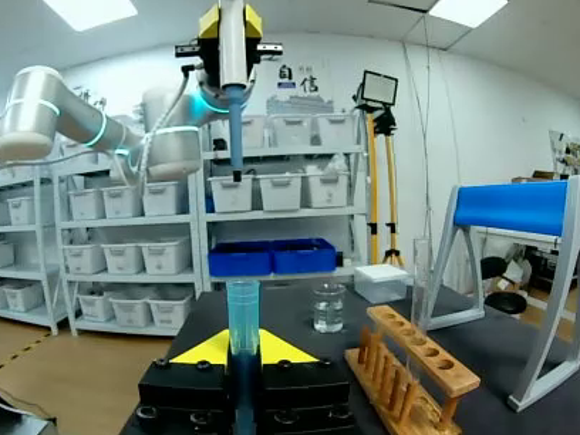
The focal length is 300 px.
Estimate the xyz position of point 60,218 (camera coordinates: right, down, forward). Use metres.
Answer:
(-1.766, -0.004, 1.834)

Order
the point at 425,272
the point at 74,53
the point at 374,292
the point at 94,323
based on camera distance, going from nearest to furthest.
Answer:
the point at 425,272 → the point at 374,292 → the point at 94,323 → the point at 74,53

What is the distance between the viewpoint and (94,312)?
1930 millimetres

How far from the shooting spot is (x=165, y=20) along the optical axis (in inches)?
78.77

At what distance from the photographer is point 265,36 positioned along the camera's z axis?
2462 mm

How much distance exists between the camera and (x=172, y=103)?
1.434 ft

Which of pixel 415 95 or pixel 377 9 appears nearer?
pixel 377 9

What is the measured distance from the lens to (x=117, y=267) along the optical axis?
1.911 m

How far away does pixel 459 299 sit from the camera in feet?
2.117

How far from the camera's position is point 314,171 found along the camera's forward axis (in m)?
1.944

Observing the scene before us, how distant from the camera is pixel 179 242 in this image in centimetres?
200.9

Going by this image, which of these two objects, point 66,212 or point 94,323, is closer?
point 94,323

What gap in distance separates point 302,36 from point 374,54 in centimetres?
72.8

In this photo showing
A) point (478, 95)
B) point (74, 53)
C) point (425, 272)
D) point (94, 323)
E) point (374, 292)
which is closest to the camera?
point (425, 272)

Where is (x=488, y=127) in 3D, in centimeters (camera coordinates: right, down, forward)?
(227.2, -100.1, 273.4)

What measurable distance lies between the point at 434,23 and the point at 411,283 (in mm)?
2711

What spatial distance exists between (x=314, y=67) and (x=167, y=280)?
220.6cm

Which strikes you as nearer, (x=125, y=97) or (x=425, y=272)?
(x=425, y=272)

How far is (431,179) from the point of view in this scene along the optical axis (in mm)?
2655

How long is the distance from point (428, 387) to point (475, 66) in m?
3.715

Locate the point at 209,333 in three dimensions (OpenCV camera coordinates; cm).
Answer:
(-15.5, 23.1, 55.0)

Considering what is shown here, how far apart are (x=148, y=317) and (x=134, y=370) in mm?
492

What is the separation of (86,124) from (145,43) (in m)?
2.450
